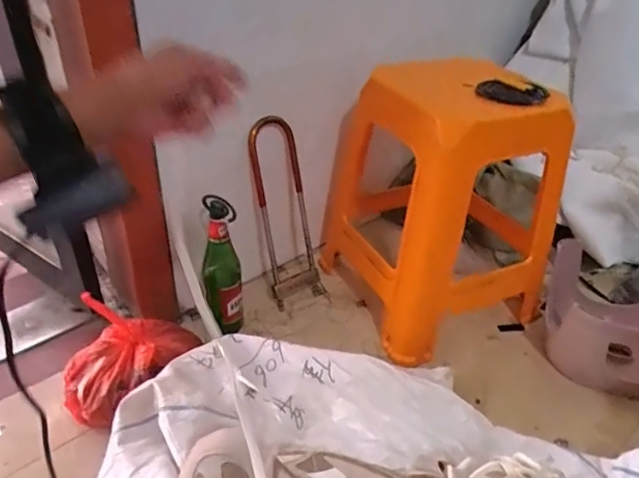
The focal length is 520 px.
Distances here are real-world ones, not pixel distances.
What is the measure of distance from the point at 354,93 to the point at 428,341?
0.524 metres

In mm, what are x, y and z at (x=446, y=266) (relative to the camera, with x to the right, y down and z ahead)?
(223, 49, 920)

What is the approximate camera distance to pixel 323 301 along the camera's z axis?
106.8 cm

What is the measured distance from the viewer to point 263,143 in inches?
41.34

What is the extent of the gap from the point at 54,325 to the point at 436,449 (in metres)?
0.696

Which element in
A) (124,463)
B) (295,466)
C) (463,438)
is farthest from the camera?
(463,438)

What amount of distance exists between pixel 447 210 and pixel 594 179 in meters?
0.484

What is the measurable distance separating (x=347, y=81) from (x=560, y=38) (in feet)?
2.411

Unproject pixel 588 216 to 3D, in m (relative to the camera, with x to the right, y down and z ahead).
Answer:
(0.599, -0.050, 1.168)

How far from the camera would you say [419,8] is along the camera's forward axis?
109.6cm

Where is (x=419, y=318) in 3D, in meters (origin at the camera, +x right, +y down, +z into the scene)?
(0.185, 0.147, 0.965)

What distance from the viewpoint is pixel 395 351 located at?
98.9 centimetres

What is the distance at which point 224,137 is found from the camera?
84.1 cm

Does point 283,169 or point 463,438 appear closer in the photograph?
point 463,438

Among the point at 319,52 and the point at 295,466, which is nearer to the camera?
the point at 295,466

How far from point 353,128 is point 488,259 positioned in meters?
0.446

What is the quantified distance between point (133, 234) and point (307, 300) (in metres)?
0.368

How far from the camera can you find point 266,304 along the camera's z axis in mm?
1032

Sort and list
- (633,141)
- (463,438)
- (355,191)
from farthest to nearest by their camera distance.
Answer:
(633,141) → (355,191) → (463,438)

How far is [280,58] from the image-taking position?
758 mm

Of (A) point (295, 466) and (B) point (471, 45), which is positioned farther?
(B) point (471, 45)

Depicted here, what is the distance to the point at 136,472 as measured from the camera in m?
0.630

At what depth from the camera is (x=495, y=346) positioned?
1001 millimetres
